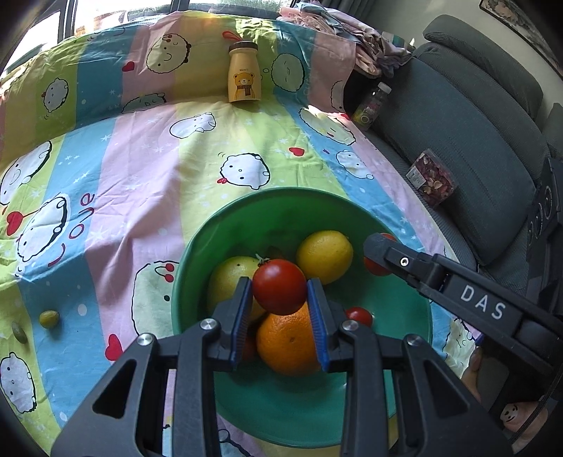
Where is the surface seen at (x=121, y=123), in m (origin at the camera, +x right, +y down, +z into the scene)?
(-0.283, -0.187, 0.267)

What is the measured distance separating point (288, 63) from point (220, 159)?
367 millimetres

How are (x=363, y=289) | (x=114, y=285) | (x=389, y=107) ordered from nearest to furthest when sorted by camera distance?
1. (x=114, y=285)
2. (x=363, y=289)
3. (x=389, y=107)

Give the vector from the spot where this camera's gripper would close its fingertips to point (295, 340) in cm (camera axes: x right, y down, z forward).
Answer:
(1.0, 4.3, 0.8)

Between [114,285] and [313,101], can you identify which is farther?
[313,101]

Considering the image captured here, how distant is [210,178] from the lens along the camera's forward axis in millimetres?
259

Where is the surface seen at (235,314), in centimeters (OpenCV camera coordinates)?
(-1.9, 3.5, 8.3)

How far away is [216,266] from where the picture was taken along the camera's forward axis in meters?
0.166

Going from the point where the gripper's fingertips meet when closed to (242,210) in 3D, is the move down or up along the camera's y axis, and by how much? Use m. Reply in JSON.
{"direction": "up", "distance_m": 0.051}

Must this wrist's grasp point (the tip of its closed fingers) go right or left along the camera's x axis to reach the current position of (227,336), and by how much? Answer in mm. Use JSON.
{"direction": "left", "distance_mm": 20}

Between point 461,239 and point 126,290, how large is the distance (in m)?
0.686

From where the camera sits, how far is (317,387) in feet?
0.524

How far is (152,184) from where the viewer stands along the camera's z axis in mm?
213

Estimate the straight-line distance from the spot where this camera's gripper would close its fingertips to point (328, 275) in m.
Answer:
0.079

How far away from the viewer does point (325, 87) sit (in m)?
0.508

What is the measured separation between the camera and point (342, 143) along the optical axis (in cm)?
44.3

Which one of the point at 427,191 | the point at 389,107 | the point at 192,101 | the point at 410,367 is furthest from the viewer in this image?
the point at 389,107

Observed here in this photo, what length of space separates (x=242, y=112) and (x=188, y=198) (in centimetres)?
24.0

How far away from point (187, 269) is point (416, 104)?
0.695 m

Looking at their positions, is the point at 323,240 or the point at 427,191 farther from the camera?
the point at 427,191

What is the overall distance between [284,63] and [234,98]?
0.194 m

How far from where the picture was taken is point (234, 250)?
0.646 ft

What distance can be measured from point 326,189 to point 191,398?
12.22 inches

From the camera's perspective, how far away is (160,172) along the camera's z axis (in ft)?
0.742

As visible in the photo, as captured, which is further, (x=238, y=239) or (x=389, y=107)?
(x=389, y=107)

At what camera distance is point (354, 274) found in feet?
0.738

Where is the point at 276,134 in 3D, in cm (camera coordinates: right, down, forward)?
(-1.0, -17.1, 35.8)
